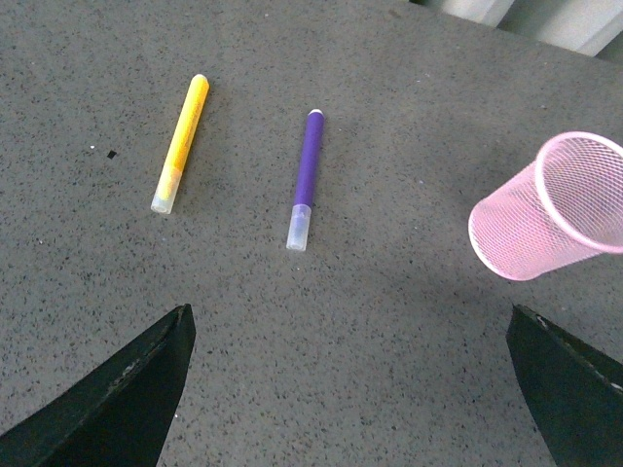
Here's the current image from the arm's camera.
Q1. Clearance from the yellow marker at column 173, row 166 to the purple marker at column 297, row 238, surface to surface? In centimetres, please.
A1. 8.8 cm

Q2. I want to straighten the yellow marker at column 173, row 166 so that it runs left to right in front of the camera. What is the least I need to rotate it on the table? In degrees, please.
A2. 81 deg

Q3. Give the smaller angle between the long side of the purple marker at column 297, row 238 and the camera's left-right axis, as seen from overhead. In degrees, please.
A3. 83 deg

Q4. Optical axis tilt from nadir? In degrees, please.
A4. 24 deg

